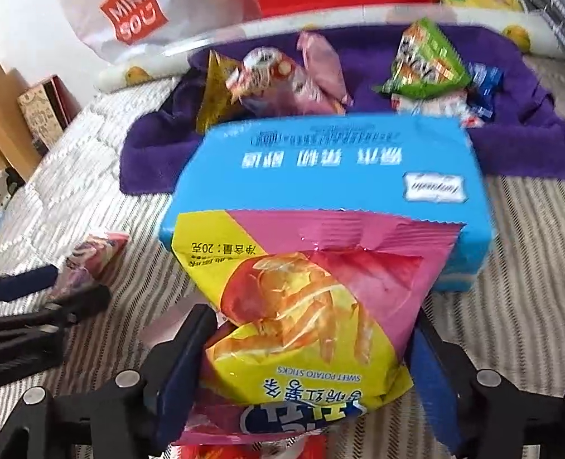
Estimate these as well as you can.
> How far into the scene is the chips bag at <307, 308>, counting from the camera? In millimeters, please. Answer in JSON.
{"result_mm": 96}
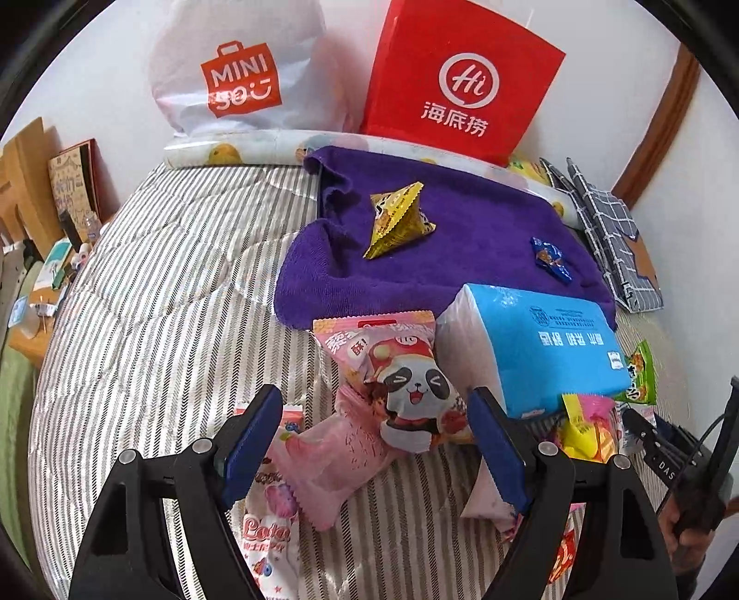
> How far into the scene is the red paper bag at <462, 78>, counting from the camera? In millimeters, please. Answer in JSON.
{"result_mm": 258}
